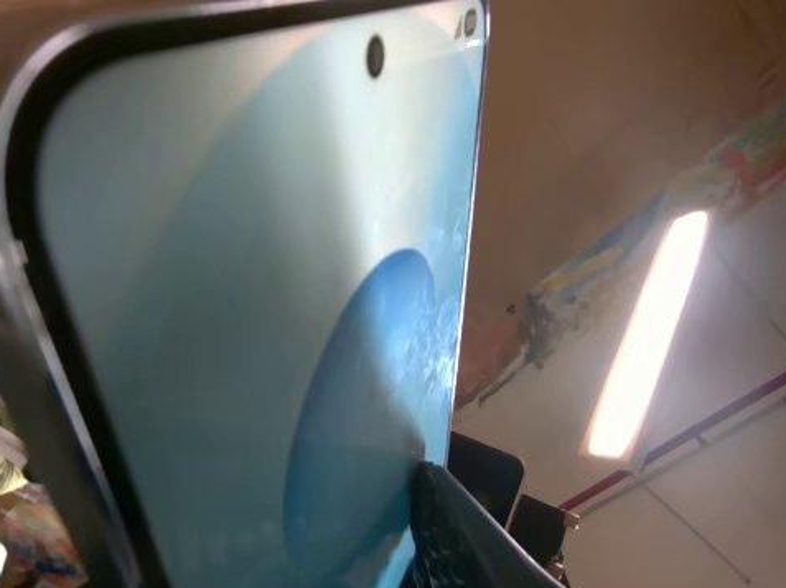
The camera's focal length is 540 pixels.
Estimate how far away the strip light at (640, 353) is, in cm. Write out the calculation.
Real span ≈ 96.0 cm
Edge pixels: (605, 457), (690, 213)
Span in the image = sqrt((690 - 605)^2 + (457 - 213)^2) = 258 px
Distance from the camera = focal length * real span / span in the image = 540 * 96.0 / 258 = 200.9 cm
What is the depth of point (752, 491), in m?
1.988
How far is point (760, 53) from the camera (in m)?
0.738
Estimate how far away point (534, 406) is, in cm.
269.2
